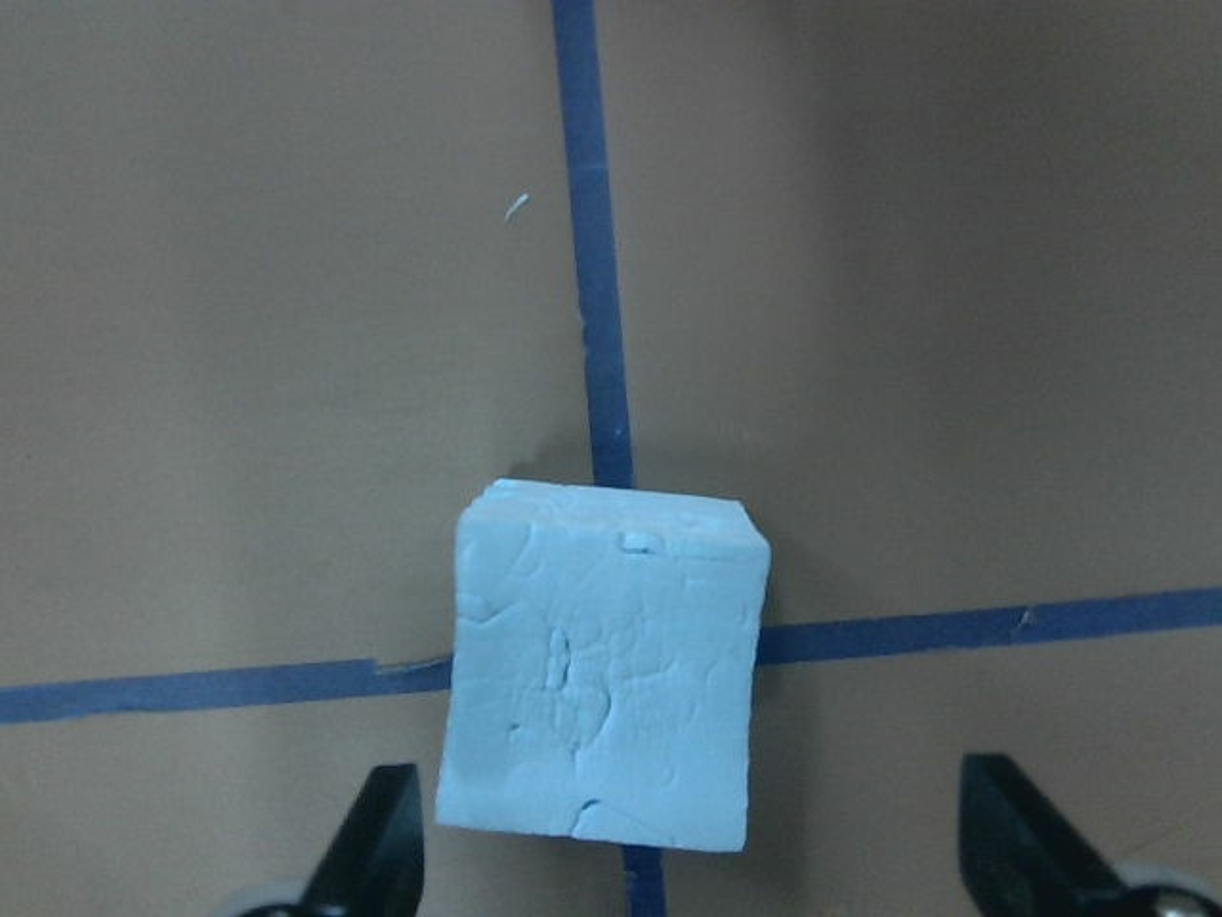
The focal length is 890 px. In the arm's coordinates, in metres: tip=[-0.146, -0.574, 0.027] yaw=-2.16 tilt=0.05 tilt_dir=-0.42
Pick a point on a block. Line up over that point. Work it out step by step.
Block: at (602, 660)
Going straight down, the gripper lands at: (684, 779)
Error right in the picture ≈ -0.015 m
Error up in the picture ≈ 0.024 m
Picture right, in the arm's axes = (cos(yaw), sin(yaw)) = (cos(-2.16), sin(-2.16)) = (-0.556, -0.831)
Picture up, in the arm's axes = (-sin(yaw), cos(yaw)) = (0.831, -0.556)
Move = error right * picture right + error up * picture up = -0.015 * (-0.556, -0.831) + 0.024 * (0.831, -0.556) = (0.028, -0.001) m
Target = tip + move = (-0.146, -0.574) + (0.028, -0.001) = (-0.118, -0.575) m
Length of the move = sqrt(0.028^2 + (-0.001)^2) = 0.028 m
Lined up before the move (within 0.02 m)? 0.028 >= 0.02, so no
